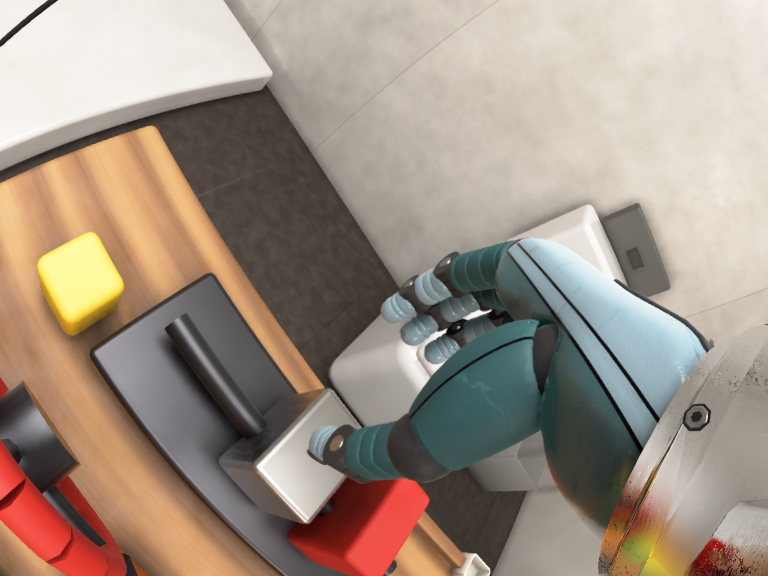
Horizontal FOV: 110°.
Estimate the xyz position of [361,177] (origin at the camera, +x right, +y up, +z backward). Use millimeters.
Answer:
(-89, 437, -1539)

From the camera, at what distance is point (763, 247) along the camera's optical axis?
33.34 inches

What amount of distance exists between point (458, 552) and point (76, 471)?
0.392 m

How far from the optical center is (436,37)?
111.3 cm

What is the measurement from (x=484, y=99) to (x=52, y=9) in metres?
1.528

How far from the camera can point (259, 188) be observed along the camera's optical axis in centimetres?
136.4

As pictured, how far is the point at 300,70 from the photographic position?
1.425m

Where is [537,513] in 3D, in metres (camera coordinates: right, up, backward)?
(0.794, -1.166, -1.737)

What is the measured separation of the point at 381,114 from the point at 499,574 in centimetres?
208.0

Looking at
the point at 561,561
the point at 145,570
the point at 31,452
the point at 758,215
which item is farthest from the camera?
the point at 561,561

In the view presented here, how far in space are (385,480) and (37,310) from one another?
278 mm

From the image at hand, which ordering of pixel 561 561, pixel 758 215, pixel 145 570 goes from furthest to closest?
pixel 561 561, pixel 758 215, pixel 145 570

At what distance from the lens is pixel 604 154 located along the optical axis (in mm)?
1034

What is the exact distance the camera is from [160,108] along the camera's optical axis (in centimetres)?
110.9

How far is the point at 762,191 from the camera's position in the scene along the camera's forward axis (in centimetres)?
78.5

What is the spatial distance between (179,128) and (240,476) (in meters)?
1.332

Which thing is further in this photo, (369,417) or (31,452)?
(369,417)

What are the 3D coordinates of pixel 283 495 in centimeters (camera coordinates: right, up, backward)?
(-5.8, -12.0, -20.5)

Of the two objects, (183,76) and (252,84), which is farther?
(252,84)

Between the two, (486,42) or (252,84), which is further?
(252,84)

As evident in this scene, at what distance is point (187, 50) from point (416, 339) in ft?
4.937

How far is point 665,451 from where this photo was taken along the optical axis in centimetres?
4.0

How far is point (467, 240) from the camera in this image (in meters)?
1.435
